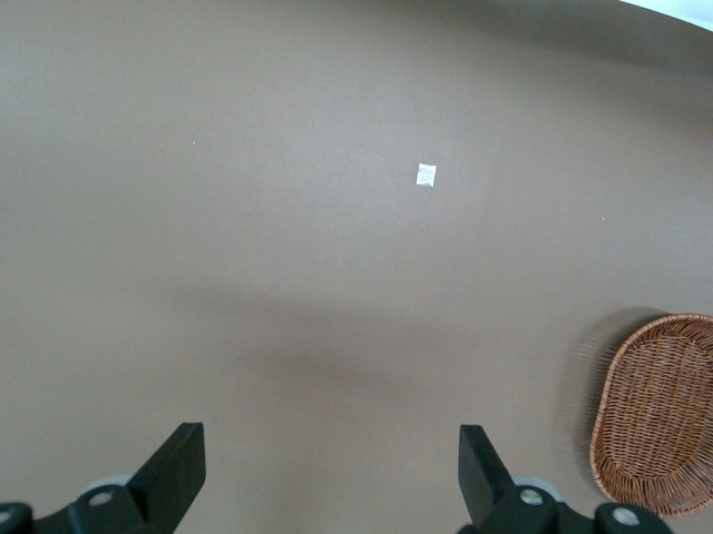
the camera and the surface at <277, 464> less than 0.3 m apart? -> no
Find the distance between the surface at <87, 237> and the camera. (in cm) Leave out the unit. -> 58.0
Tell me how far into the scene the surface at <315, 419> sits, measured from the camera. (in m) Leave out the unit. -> 0.626
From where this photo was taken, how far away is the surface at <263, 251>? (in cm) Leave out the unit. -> 59.1
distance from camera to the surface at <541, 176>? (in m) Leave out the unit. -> 0.590
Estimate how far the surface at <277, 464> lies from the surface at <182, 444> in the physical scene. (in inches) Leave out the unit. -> 22.3
